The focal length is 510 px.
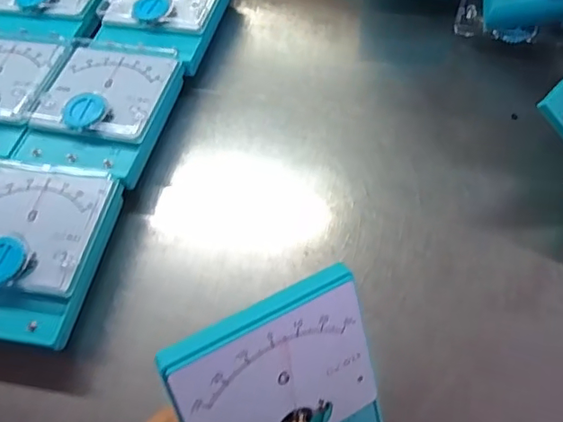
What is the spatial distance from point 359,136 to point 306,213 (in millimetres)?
79

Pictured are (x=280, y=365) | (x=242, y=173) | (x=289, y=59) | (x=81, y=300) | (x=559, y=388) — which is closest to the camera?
(x=280, y=365)

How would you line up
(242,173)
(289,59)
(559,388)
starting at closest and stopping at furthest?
(559,388) → (242,173) → (289,59)

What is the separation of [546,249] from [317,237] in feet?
0.516

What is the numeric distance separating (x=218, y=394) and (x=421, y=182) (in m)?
0.213

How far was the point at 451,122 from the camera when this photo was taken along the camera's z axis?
0.400 metres

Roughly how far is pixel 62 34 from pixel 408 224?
0.337 metres

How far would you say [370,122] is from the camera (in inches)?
16.14

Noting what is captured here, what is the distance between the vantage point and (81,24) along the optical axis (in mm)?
456

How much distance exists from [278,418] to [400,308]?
0.372 feet

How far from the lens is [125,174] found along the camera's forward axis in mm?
384

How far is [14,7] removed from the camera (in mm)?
474

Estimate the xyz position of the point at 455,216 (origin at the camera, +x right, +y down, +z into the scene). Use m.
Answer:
(0.126, 0.003, 0.362)

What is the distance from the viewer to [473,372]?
1.050ft

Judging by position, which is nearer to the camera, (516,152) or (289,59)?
(516,152)

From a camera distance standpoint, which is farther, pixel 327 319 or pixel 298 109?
pixel 298 109

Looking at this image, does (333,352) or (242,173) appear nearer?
(333,352)

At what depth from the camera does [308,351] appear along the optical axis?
260mm

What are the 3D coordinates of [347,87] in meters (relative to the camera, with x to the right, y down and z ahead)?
(0.058, -0.107, 0.427)

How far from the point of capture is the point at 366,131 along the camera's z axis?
40.7cm

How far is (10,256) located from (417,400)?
27.0cm

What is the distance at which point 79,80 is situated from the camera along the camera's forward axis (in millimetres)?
422

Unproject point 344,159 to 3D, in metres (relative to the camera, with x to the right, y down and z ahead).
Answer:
(0.051, -0.042, 0.399)
